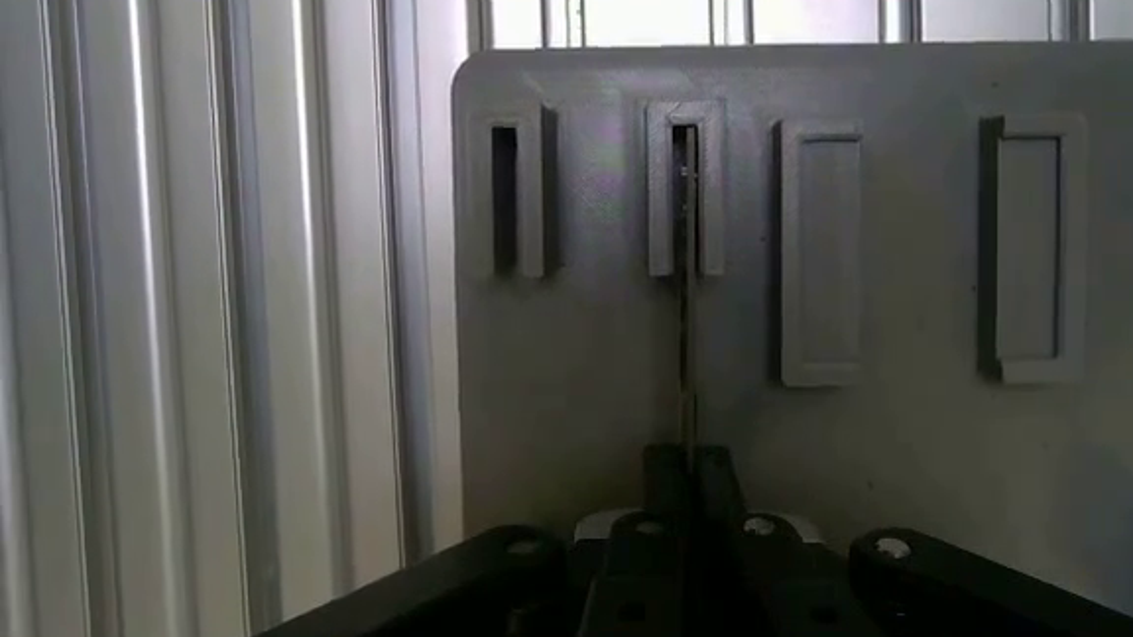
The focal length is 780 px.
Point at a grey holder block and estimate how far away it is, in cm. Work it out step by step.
Position in the image: (1033, 158)
Opposite edges: (1032, 116), (1032, 384)
Size in the image = 384 - 116 = 268 px
True size ~ 5.8 cm
Distance = focal length * true size / size in the image = 780 * 5.8 / 268 = 16.9 cm
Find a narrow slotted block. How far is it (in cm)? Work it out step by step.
Position in the image: (819, 152)
Opposite edges: (821, 120), (821, 384)
Size in the image = 384 - 120 = 264 px
True size ~ 5.7 cm
Distance = focal length * true size / size in the image = 780 * 5.7 / 264 = 16.8 cm
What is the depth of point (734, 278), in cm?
17.7
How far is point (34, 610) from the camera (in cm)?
19.0
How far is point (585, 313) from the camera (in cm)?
17.8
